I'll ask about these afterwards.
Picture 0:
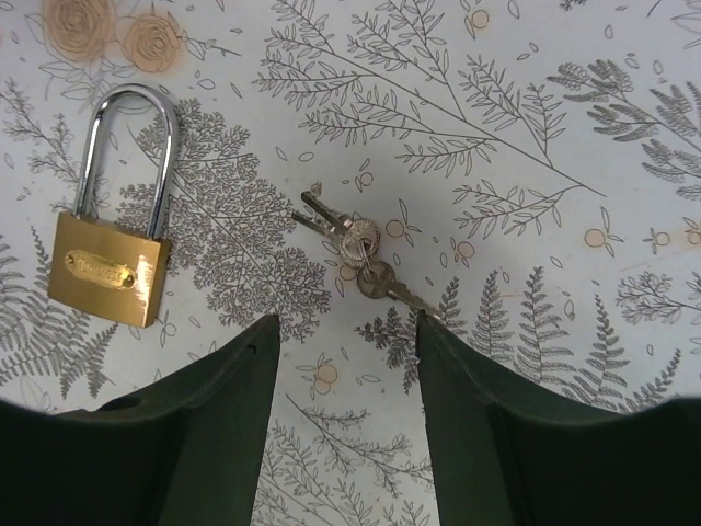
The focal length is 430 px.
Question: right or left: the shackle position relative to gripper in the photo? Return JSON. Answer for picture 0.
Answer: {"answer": "left"}

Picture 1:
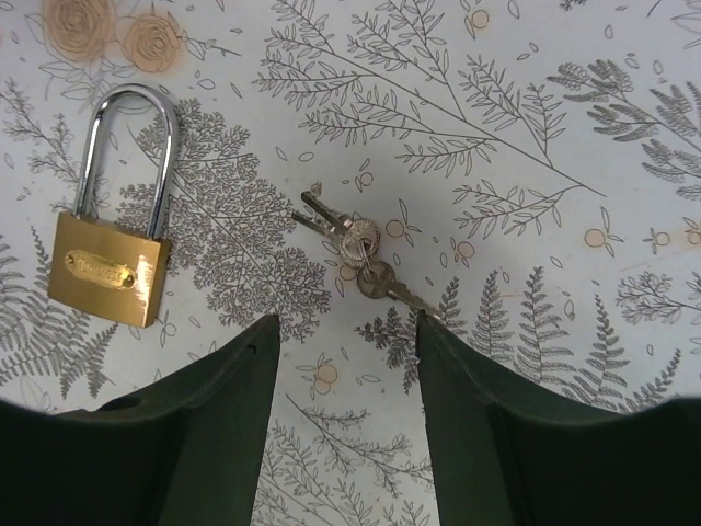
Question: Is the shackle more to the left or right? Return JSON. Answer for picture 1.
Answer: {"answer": "left"}

